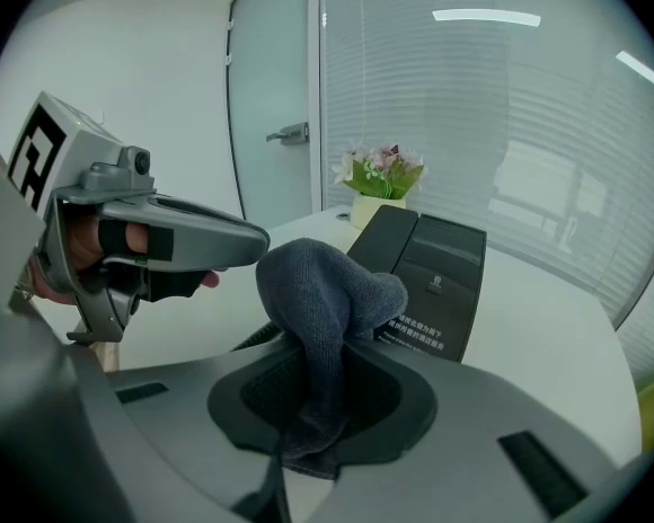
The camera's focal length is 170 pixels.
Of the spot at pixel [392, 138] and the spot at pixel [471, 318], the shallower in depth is the spot at pixel [471, 318].
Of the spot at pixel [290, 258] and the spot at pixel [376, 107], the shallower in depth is the spot at pixel [290, 258].
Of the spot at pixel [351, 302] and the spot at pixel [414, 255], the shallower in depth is the spot at pixel [351, 302].
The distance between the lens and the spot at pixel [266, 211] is 100.4 cm.
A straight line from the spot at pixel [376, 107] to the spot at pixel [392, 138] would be 10.4 cm long.
